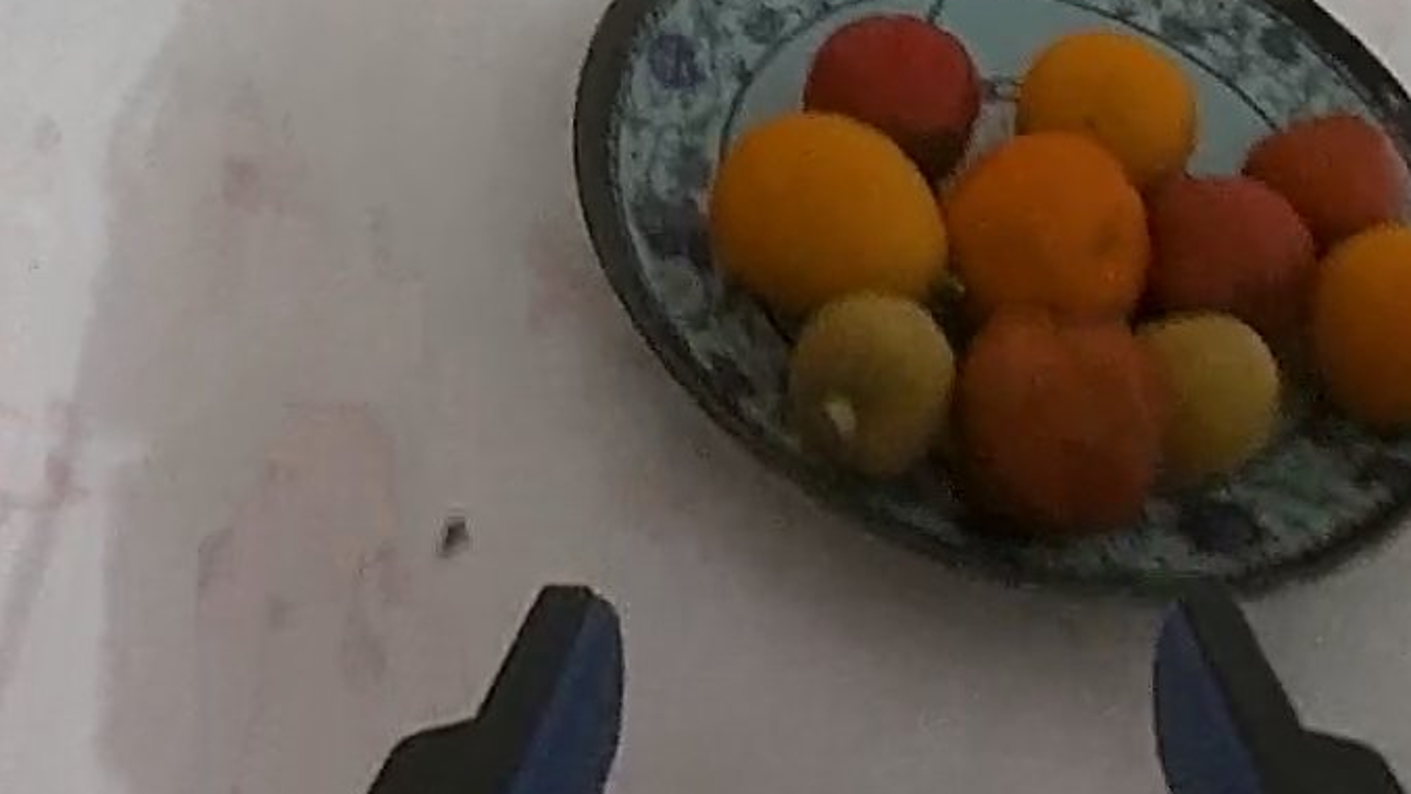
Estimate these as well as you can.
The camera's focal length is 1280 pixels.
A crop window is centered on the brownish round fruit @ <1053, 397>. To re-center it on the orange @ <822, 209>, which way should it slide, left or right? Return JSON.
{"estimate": "left"}
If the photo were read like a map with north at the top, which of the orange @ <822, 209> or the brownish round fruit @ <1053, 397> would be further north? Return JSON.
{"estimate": "the orange"}
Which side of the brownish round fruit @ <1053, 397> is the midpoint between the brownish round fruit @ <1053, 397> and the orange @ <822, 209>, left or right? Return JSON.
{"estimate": "left"}
